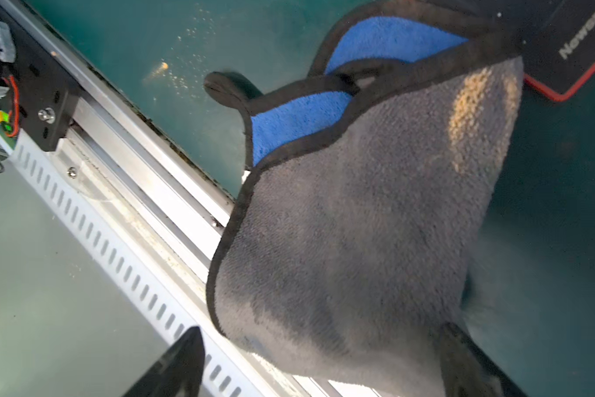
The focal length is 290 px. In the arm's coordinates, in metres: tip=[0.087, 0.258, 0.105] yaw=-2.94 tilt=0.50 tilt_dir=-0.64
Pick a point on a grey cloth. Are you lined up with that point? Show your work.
Grey cloth: pixel (380, 220)
Going straight down, the gripper lands at: (368, 255)
Offset right in the image ≈ 0.014 m
Offset up in the image ≈ 0.034 m
Image right, in the arm's axes = (cos(yaw), sin(yaw)) = (cos(-2.94), sin(-2.94)) = (-0.980, -0.200)
Image up, in the arm's axes = (-sin(yaw), cos(yaw)) = (0.200, -0.980)
Move = offset right · image right + offset up · image up = 0.014 · (-0.980, -0.200) + 0.034 · (0.200, -0.980) = (-0.007, -0.036) m
Goal = tip + move = (0.087, 0.258) + (-0.007, -0.036) = (0.080, 0.222) m
Length of the move = √((-0.007)² + (-0.036)²) = 0.037 m
Lined up (within 0.02 m)? 0.037 ≥ 0.02, so no
